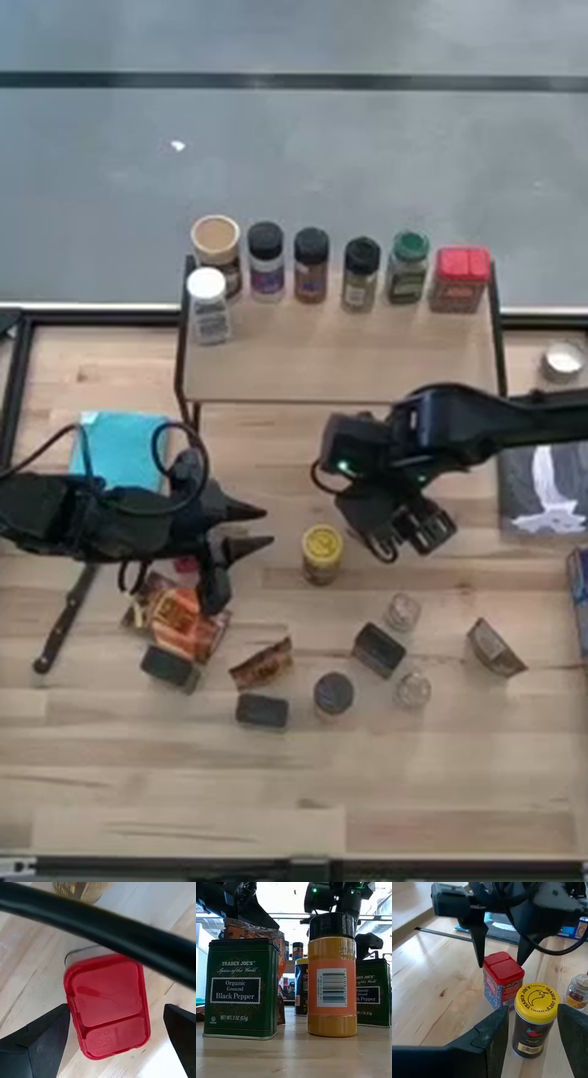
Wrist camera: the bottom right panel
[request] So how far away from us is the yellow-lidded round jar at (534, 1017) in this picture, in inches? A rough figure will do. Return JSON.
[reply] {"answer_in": 7}
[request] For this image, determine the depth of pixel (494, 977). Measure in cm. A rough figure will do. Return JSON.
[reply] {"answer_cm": 26}
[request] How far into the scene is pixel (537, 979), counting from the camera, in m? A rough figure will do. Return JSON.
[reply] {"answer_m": 0.36}
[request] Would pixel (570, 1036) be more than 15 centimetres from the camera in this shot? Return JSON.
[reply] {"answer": false}
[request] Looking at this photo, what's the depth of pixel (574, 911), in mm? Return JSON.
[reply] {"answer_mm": 148}
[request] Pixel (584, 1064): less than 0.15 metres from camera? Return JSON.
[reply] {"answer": true}
